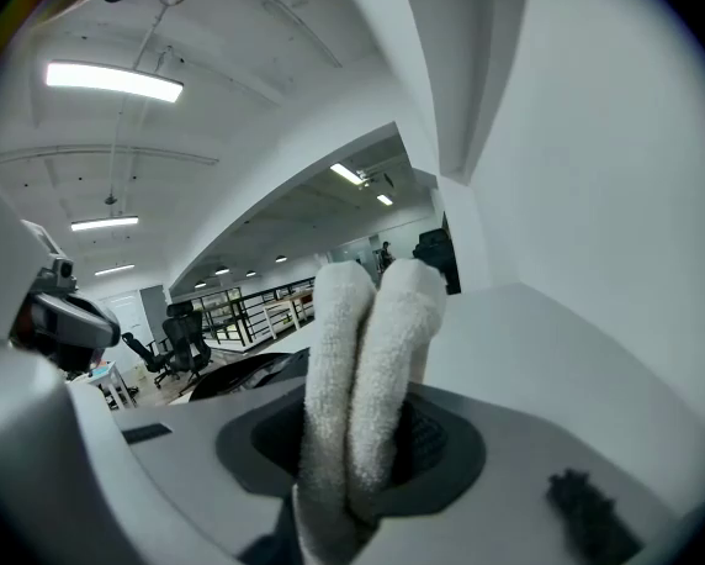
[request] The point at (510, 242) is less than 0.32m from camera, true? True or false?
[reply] false
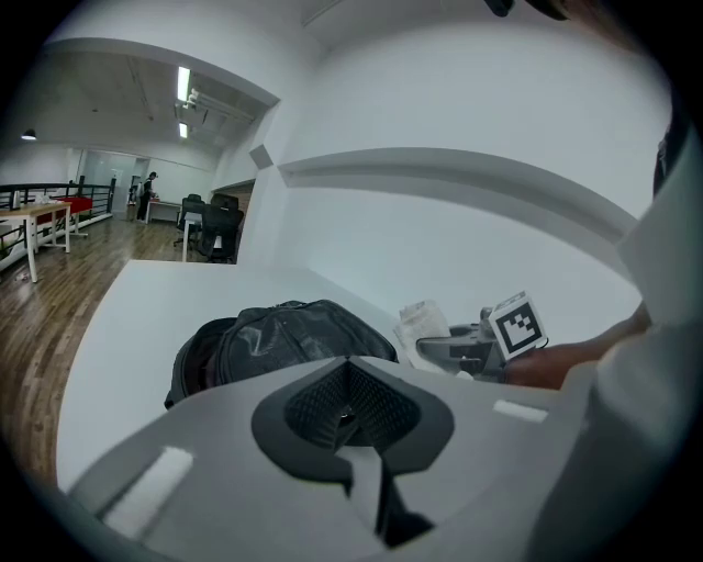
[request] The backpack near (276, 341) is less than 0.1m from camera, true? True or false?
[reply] false
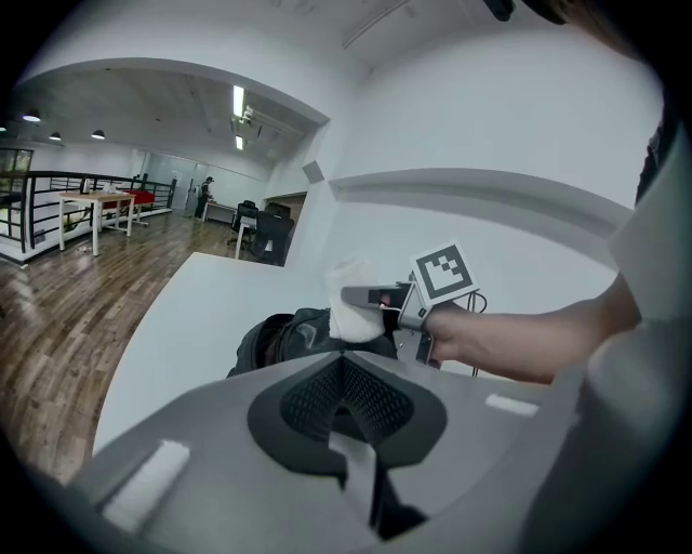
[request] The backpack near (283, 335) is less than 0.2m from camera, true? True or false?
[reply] false
